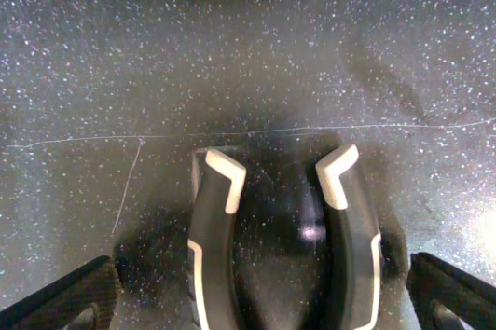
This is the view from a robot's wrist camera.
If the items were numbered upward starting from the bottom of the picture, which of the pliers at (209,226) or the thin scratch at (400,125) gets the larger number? the thin scratch
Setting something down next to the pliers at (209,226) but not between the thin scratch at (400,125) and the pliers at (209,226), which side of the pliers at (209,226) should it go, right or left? left
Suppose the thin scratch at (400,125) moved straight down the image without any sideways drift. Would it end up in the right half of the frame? yes
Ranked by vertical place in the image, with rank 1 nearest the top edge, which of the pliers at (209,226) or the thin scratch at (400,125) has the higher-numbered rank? the pliers
